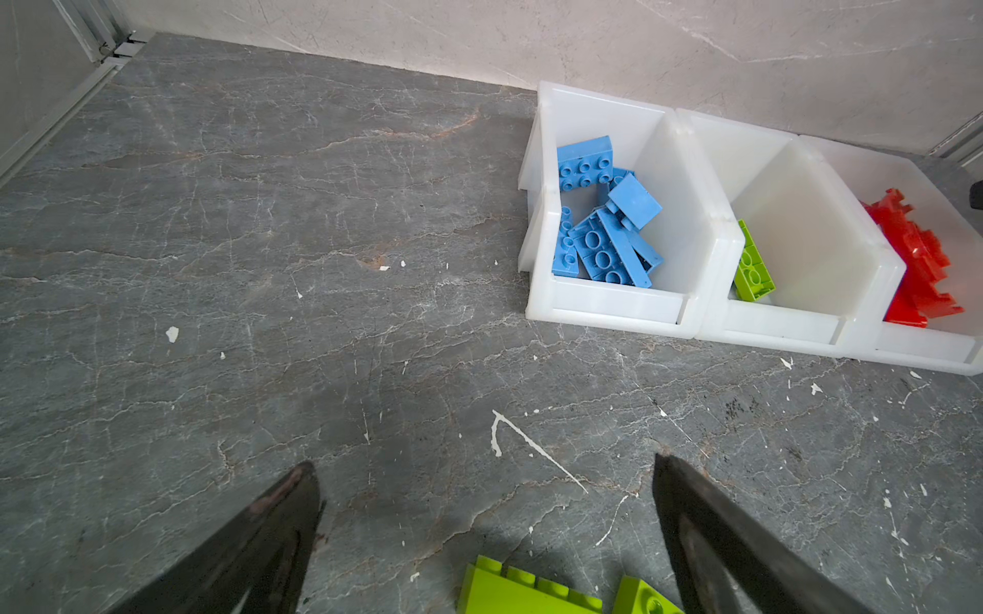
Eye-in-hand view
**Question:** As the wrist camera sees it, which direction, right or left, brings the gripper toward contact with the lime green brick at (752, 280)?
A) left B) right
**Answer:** B)

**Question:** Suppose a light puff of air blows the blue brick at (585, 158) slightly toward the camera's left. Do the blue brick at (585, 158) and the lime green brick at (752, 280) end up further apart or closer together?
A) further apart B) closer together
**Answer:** A)

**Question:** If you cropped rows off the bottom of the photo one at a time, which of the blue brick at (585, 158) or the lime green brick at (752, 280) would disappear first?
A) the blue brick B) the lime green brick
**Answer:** B)

